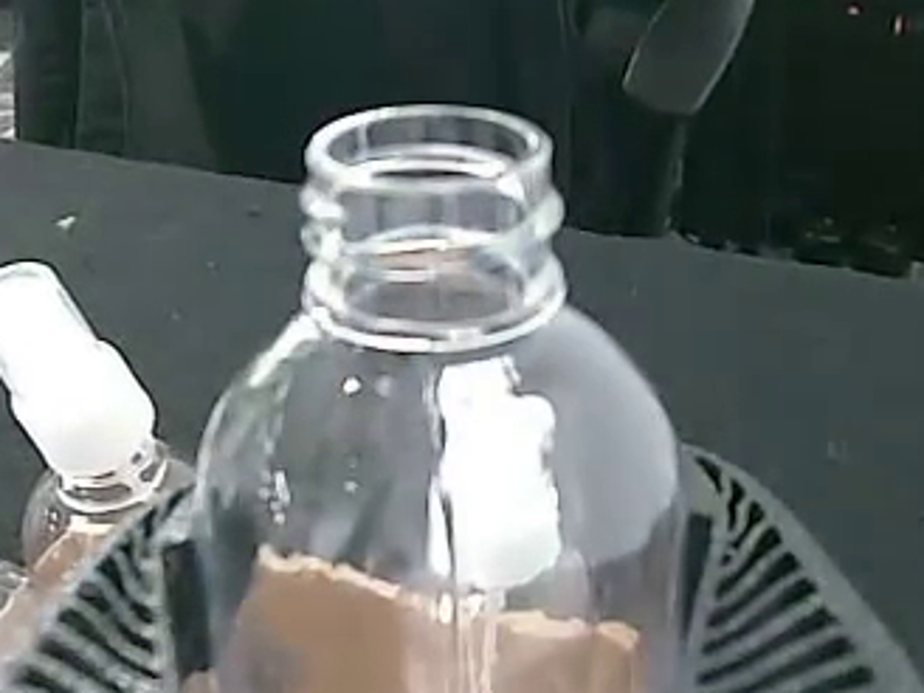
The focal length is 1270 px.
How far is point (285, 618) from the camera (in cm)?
10.8
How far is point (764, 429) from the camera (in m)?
0.39
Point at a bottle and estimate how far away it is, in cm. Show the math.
Pixel: (440, 502)
Edge pixels: (198, 533), (680, 533)
Apparent size = 680 − 198 = 482 px
Real size ≈ 4.2 cm
Depth = focal length × real size ÷ apparent size = 1270 × 4.2 ÷ 482 = 11.1 cm
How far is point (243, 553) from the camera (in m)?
0.11
